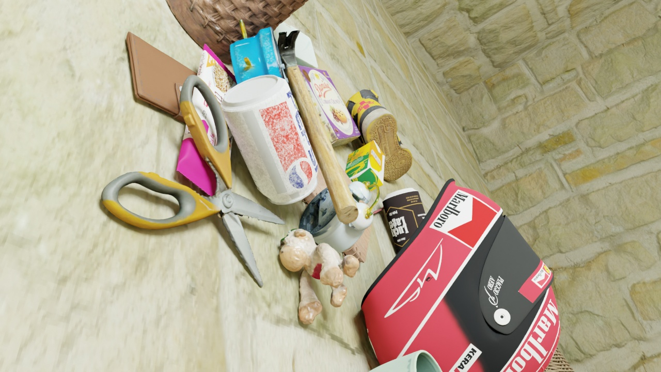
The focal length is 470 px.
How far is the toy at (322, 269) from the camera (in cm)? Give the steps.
Opposite edges: (337, 251), (299, 321)
Physical size ≈ 8.9 cm
Size in the image = √((337 - 299)² + (321 - 251)²) = 80 px
Distance = focal length · physical size / size in the image = 470 · 8.9 / 80 = 52.3 cm
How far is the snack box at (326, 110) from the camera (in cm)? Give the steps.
Opposite edges: (312, 67), (347, 144)
Physical size ≈ 15.2 cm
Size in the image = √((347 - 312)² + (144 - 67)²) = 85 px
Distance = focal length · physical size / size in the image = 470 · 15.2 / 85 = 84.0 cm
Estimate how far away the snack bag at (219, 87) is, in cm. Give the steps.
Opposite edges: (217, 57), (195, 186)
Physical size ≈ 14.5 cm
Size in the image = √((217 - 195)² + (186 - 57)²) = 131 px
Distance = focal length · physical size / size in the image = 470 · 14.5 / 131 = 52.0 cm
